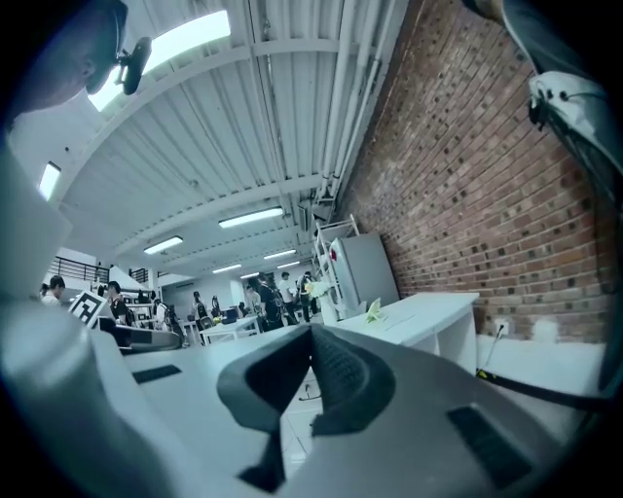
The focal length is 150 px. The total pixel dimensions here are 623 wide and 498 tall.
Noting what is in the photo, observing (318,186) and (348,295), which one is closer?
(348,295)

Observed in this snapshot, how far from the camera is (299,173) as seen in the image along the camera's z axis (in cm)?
239.4

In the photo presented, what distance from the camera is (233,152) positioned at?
1.611 metres

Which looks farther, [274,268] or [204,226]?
[274,268]

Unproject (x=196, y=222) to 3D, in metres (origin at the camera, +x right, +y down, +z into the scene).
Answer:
(-2.510, -0.598, 2.672)

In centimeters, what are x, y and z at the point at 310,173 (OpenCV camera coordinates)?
(-4.2, -136.1, 245.1)

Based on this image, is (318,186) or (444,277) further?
(318,186)

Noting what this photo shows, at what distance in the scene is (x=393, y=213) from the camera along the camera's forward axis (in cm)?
143.6

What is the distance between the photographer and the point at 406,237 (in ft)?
4.381

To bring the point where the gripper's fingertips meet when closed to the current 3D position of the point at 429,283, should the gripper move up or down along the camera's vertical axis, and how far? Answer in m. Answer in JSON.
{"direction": "down", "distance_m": 0.255}

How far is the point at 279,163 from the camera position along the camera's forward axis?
206.5 cm

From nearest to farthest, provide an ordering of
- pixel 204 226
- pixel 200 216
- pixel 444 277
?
1. pixel 444 277
2. pixel 200 216
3. pixel 204 226

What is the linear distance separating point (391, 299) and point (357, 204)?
1462 millimetres

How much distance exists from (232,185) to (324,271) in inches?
93.00

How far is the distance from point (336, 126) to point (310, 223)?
2576 millimetres

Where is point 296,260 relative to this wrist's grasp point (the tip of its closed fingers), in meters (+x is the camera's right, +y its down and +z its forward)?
(-0.502, 0.277, 4.537)

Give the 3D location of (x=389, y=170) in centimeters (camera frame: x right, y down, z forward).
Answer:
(78.3, -80.3, 128.6)

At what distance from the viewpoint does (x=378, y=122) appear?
3.805ft

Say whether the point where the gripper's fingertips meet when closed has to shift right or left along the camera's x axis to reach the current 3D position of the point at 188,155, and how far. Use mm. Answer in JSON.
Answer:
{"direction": "left", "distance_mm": 1588}

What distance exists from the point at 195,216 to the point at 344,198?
9.152ft

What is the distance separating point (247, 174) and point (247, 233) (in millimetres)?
2155

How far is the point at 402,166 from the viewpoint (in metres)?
1.111

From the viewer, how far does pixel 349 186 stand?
2.287 meters

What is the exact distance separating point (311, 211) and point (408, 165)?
2.324m

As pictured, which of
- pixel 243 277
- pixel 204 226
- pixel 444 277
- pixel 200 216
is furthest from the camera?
pixel 243 277

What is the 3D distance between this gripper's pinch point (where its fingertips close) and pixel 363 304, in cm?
137.9

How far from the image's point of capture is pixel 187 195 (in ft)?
6.404
